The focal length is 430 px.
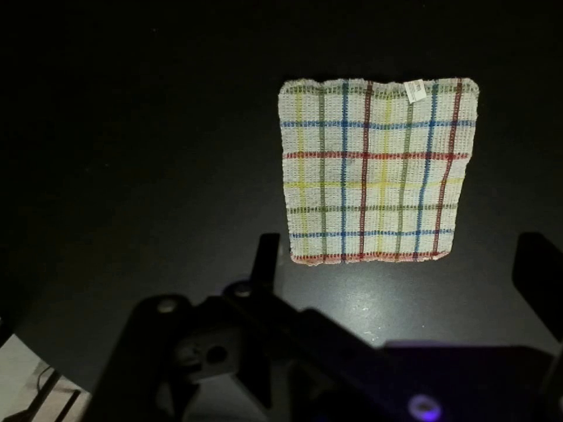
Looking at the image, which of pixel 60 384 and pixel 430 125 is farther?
pixel 60 384

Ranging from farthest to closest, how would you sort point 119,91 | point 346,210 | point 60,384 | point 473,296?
1. point 60,384
2. point 473,296
3. point 346,210
4. point 119,91

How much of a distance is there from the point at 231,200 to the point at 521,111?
400 millimetres

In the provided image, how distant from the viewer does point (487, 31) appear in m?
0.48

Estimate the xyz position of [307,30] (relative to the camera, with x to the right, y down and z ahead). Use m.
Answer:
(0.031, -0.209, 0.496)

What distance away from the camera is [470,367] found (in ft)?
0.28

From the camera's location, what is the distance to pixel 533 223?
606 mm

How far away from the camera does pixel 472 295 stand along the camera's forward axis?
677mm

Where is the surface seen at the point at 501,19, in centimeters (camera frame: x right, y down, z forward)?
(25.4, -22.2, 47.8)

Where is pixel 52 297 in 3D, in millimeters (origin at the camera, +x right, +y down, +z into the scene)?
(-356, 136, 709)

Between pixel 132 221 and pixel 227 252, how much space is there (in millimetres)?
140

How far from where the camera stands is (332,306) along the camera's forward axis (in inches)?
27.52

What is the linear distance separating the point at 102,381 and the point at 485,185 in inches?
23.28

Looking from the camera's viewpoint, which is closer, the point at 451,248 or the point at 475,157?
the point at 475,157

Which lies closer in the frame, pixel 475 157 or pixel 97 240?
pixel 475 157

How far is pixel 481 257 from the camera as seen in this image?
0.64 m

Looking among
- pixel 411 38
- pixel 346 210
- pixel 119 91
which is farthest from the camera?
pixel 346 210

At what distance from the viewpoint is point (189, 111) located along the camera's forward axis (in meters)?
0.55

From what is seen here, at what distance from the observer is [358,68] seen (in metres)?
0.51

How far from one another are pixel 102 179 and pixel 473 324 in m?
0.62

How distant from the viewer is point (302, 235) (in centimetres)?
63.0

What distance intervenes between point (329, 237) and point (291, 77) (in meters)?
0.23

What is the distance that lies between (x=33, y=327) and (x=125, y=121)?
0.41 meters
